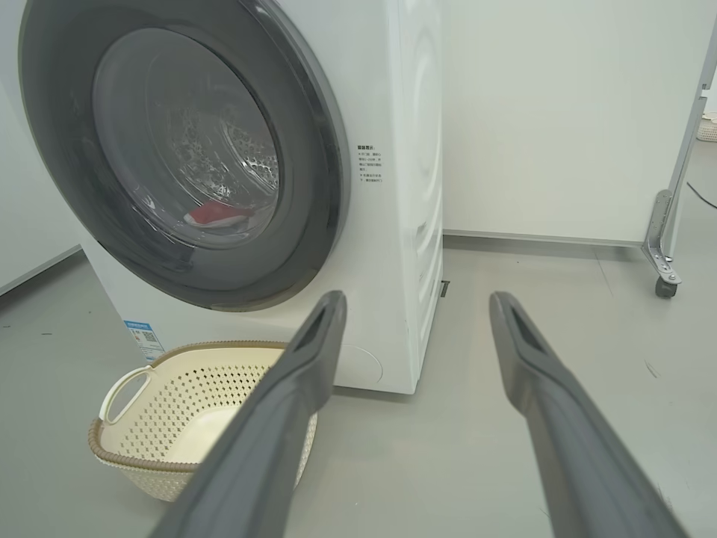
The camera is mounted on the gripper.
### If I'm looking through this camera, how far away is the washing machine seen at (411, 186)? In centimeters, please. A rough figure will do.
The washing machine seen at (411, 186) sits about 48 centimeters away.

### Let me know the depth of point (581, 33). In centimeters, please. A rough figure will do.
Approximately 75 centimeters.

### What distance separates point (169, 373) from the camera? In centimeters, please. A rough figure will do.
It's about 63 centimeters away.

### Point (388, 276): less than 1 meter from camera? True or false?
True

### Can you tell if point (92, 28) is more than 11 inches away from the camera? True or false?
True

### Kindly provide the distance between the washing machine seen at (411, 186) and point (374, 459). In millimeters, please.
415 millimeters

